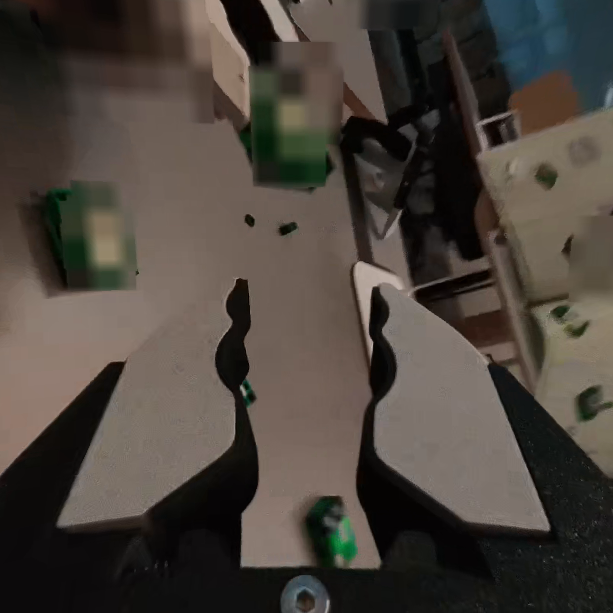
what depth is the point at (588, 49) at
Use a full sentence.
From the look of it, the point at (588, 49) is 3.711 metres from the camera.
How far is the point at (318, 371) from the point at (588, 49)? Use a full sentence.
distance from the point at (318, 371) to the point at (588, 49) is roughly 4.770 metres
Need depth of the point at (477, 320) from the camera. Use a full sentence.
Seen from the camera, the point at (477, 320) lies at a depth of 2.484 metres.
At what distance from the camera does the point at (570, 423) appear? Use a full sentence.
The point at (570, 423) has a depth from the camera of 0.417 metres.
The point at (470, 417) or the point at (318, 371), which one's closer? Use a full sentence.
Of the two, the point at (318, 371) and the point at (470, 417), the one nearest the camera is the point at (470, 417).
